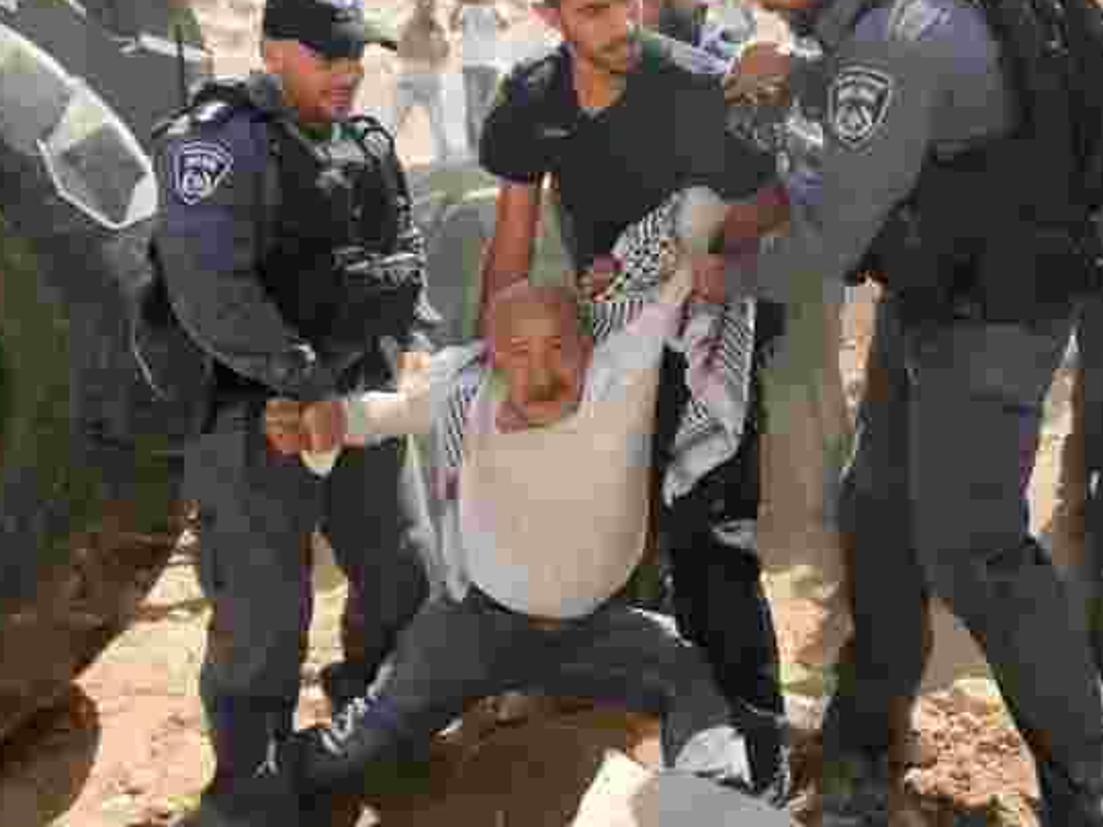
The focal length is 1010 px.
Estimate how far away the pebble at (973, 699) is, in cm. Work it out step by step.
Edge pixels: (936, 693), (1008, 711)
Actual span ≈ 19.1 cm
Span in the image = sqrt((1008 - 936)^2 + (711 - 693)^2) = 74 px
Depth = focal length * actual span / span in the image = 1010 * 19.1 / 74 = 260.7 cm
